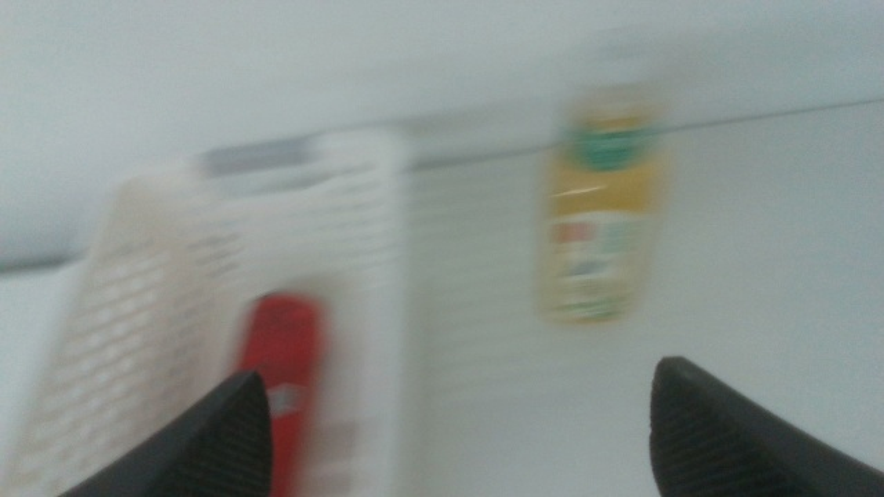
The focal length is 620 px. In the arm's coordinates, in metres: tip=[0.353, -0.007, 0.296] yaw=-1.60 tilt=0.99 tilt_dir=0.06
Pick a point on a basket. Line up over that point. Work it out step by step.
Basket: at (166, 304)
Going straight down, the gripper lands: below the picture
Gap right in the picture ≈ -0.210 m
Gap up in the picture ≈ 0.160 m
Picture right, in the arm's axes = (cos(yaw), sin(yaw)) = (cos(-1.60), sin(-1.60)) = (-0.029, -1.000)
Picture up, in the arm's axes = (-sin(yaw), cos(yaw)) = (1.000, -0.029)
Move = gap right · picture right + gap up · picture up = -0.210 · (-0.029, -1.000) + 0.160 · (1.000, -0.029) = (0.166, 0.205) m
Target = tip + move = (0.353, -0.007) + (0.166, 0.205) = (0.519, 0.198) m
Distance to move = √(0.166² + 0.205²) = 0.264 m
Lined up before moving (within 0.02 m)? 0.264 ≥ 0.02, so no
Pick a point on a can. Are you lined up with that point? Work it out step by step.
Can: at (282, 374)
Going straight down, the gripper lands: below the picture
Gap right in the picture ≈ -0.147 m
Gap up in the picture ≈ 0.126 m
Picture right, in the arm's axes = (cos(yaw), sin(yaw)) = (cos(-1.60), sin(-1.60)) = (-0.029, -1.000)
Picture up, in the arm's axes = (-sin(yaw), cos(yaw)) = (1.000, -0.029)
Move = gap right · picture right + gap up · picture up = -0.147 · (-0.029, -1.000) + 0.126 · (1.000, -0.029) = (0.130, 0.143) m
Target = tip + move = (0.353, -0.007) + (0.130, 0.143) = (0.483, 0.136) m
Distance to move = √(0.130² + 0.143²) = 0.193 m
Lined up (within 0.02 m)? 0.193 ≥ 0.02, so no
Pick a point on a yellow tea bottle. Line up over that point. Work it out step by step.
Yellow tea bottle: at (601, 207)
Going straight down, the gripper lands: below the picture
Gap right in the picture ≈ 0.058 m
Gap up in the picture ≈ 0.157 m
Picture right, in the arm's axes = (cos(yaw), sin(yaw)) = (cos(-1.60), sin(-1.60)) = (-0.029, -1.000)
Picture up, in the arm's axes = (-sin(yaw), cos(yaw)) = (1.000, -0.029)
Move = gap right · picture right + gap up · picture up = 0.058 · (-0.029, -1.000) + 0.157 · (1.000, -0.029) = (0.155, -0.063) m
Target = tip + move = (0.353, -0.007) + (0.155, -0.063) = (0.508, -0.070) m
Distance to move = √(0.155² + (-0.063)²) = 0.167 m
Lined up before moving (within 0.02 m)? 0.167 ≥ 0.02, so no
